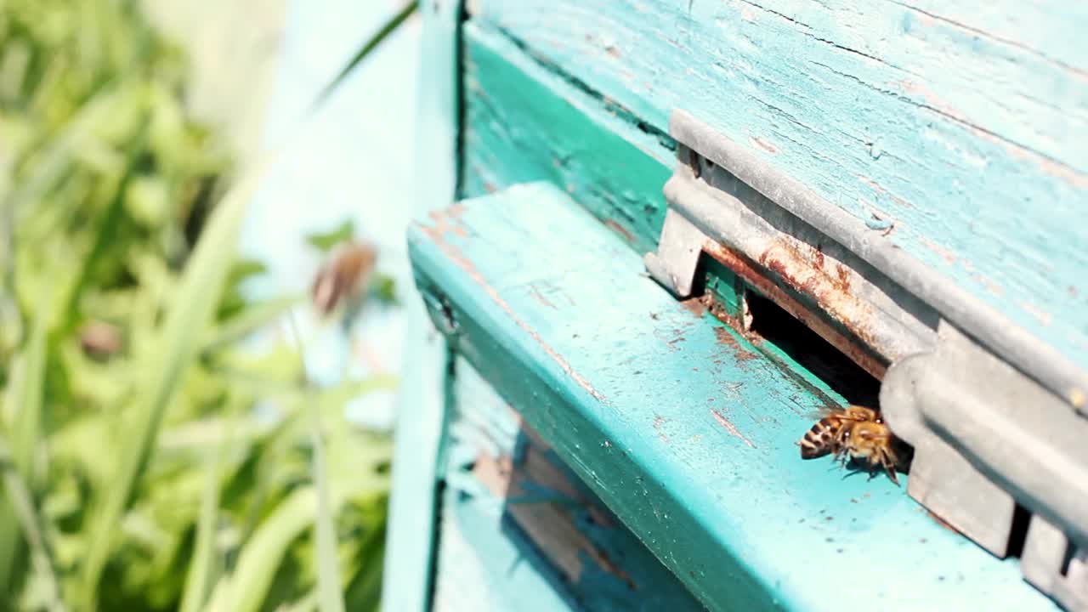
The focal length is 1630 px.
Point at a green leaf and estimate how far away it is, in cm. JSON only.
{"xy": [169, 371], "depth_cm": 49.6}
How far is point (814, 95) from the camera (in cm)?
31.2
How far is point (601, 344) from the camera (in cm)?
33.4
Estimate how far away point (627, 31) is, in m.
0.36
